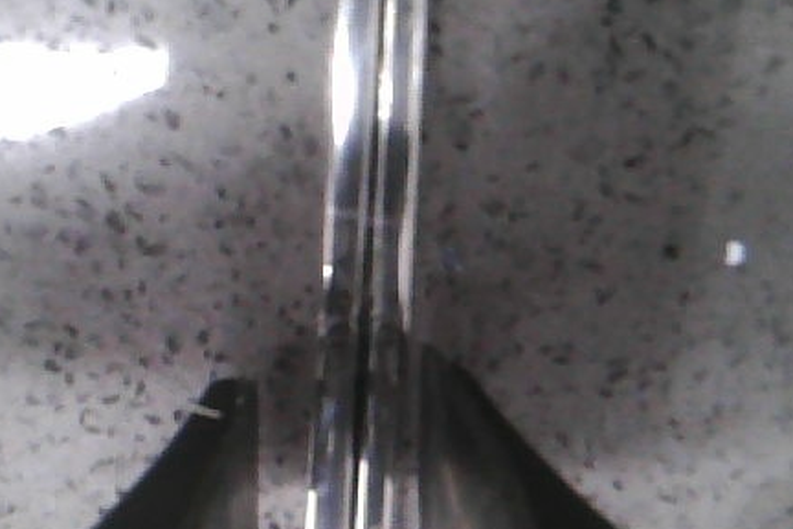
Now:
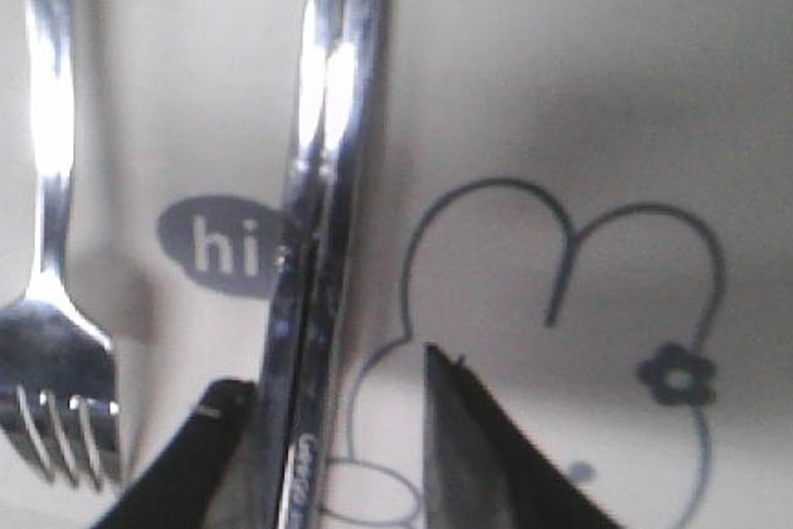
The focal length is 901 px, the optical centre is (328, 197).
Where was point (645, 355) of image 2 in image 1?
out of view
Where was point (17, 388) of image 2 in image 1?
out of view
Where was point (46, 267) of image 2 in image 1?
out of view
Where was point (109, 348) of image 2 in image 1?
out of view
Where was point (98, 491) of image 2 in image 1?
out of view
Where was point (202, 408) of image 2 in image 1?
on the gripper
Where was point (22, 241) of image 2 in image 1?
out of view
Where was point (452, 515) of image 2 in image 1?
on the gripper
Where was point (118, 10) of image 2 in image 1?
out of view
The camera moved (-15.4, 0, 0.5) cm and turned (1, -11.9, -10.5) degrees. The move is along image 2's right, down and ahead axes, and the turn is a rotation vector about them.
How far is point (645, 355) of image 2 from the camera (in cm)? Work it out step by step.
In image 1: out of view, so can't triangulate
Estimated depth ≈ 14.2 cm
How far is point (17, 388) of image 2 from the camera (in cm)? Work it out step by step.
In image 1: out of view, so can't triangulate
Estimated depth ≈ 14.9 cm
